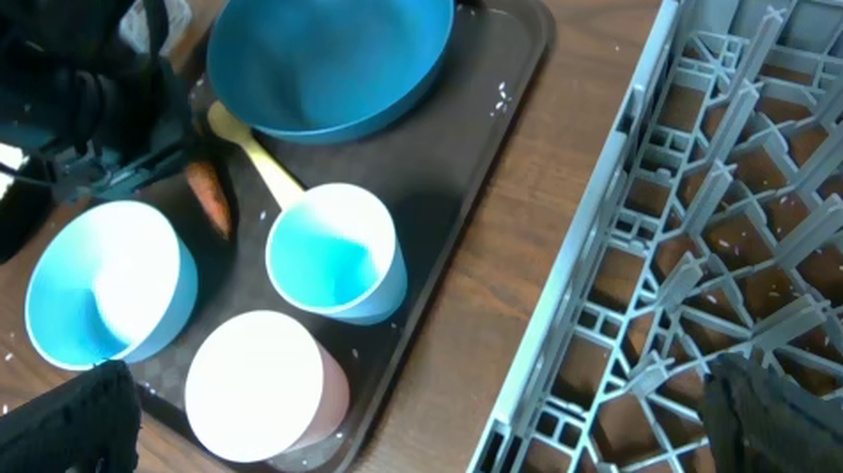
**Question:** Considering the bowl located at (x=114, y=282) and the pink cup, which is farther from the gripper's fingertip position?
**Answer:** the bowl

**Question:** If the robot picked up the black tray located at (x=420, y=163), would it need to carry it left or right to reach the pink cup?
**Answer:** left

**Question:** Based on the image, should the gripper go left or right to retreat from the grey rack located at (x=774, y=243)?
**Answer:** left

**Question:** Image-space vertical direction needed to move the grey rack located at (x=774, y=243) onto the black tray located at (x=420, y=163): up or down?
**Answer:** up

